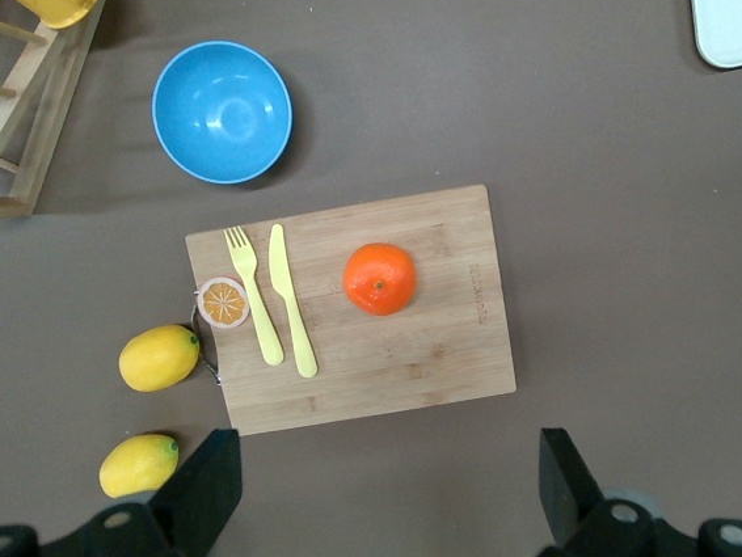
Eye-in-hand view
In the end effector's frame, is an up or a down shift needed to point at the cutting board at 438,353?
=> It's down.
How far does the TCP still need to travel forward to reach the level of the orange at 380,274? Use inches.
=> About 13 in, forward only.
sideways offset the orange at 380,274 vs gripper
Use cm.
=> About 3 cm left.
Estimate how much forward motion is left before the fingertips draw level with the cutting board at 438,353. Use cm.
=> Looks like 40 cm.
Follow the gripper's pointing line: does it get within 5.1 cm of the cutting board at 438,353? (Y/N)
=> N.
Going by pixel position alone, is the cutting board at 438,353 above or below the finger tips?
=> In the photo, the cutting board at 438,353 is above the finger tips.
